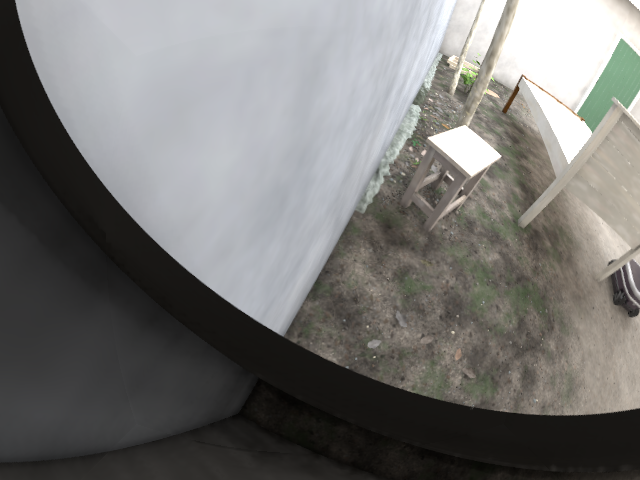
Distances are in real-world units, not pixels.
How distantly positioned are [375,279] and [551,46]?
4.58 metres

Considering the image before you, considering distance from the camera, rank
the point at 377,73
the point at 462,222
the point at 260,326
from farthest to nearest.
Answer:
the point at 462,222 > the point at 377,73 > the point at 260,326

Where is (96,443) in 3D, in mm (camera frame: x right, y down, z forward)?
(-176, 161, 118)

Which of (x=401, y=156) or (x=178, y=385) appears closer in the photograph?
(x=178, y=385)

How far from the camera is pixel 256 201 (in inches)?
9.75

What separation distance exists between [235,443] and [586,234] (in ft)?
8.91

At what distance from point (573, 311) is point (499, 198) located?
0.90m

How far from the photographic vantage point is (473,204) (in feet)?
4.72

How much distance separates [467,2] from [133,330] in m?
4.83

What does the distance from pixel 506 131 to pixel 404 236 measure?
6.646 ft

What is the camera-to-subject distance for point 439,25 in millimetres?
1329

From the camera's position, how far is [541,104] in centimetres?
159.9

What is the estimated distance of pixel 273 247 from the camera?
1.188ft

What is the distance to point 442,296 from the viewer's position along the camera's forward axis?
1093 millimetres

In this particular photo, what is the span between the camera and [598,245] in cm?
149.2

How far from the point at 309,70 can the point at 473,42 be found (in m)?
4.63

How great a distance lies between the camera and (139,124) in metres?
0.09

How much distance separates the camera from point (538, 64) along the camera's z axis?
259.0 cm

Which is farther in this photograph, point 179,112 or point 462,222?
point 462,222

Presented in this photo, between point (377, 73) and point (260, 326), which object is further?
point (377, 73)

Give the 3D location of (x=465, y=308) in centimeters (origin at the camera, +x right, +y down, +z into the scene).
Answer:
(65.0, 30.6, 107.2)

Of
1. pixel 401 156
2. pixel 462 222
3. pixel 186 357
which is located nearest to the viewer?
pixel 186 357

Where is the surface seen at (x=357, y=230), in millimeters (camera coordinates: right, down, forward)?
(170, -43, 1225)
